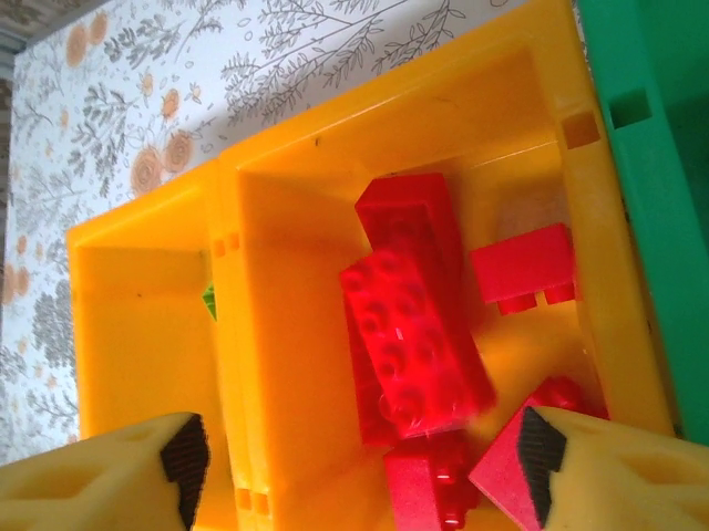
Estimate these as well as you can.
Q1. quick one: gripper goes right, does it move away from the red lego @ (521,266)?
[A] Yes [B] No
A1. B

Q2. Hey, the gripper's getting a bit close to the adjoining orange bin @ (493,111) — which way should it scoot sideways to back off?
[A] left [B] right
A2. A

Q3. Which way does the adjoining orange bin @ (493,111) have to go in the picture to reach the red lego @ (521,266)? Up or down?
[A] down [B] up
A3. A

